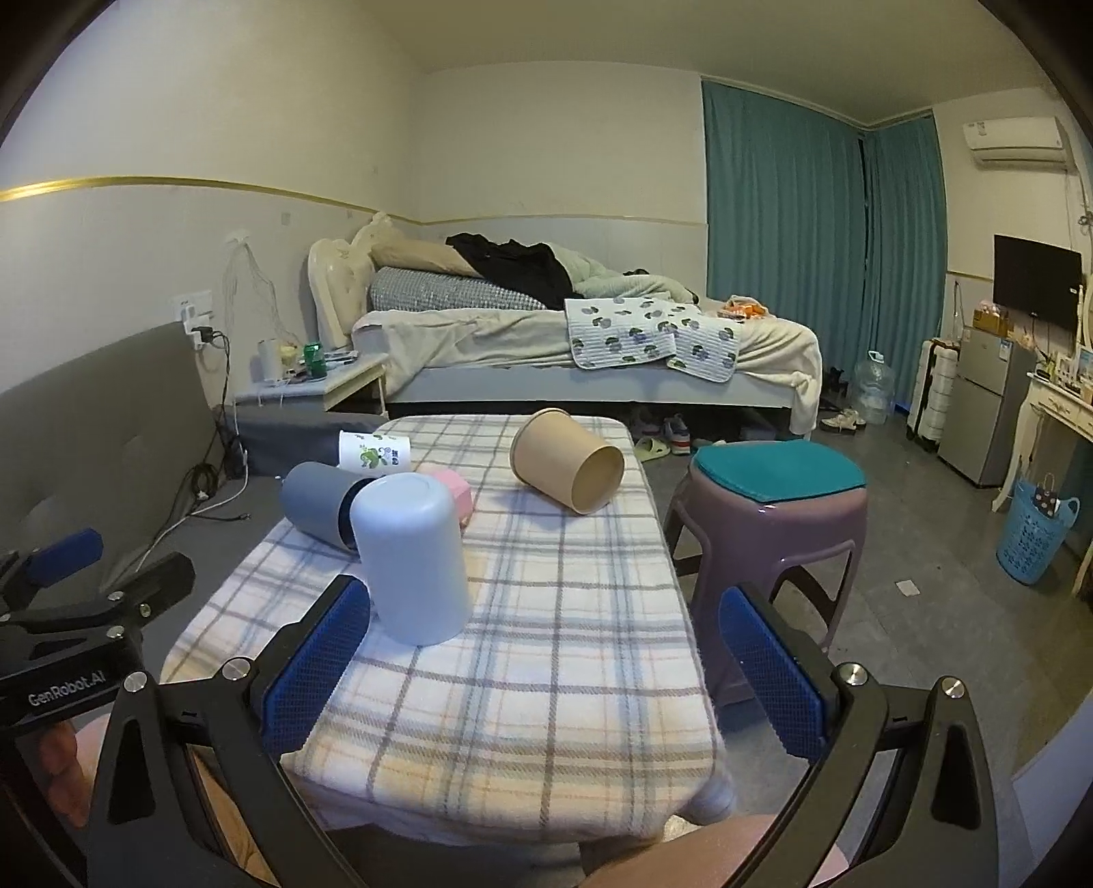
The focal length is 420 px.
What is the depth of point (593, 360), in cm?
153.0
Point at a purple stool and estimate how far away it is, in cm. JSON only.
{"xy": [768, 510], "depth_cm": 50.6}
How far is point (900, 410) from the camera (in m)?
2.470
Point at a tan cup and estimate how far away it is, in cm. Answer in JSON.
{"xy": [555, 454], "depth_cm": 39.8}
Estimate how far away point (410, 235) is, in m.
2.497
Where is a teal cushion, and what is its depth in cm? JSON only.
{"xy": [764, 470], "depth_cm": 58.8}
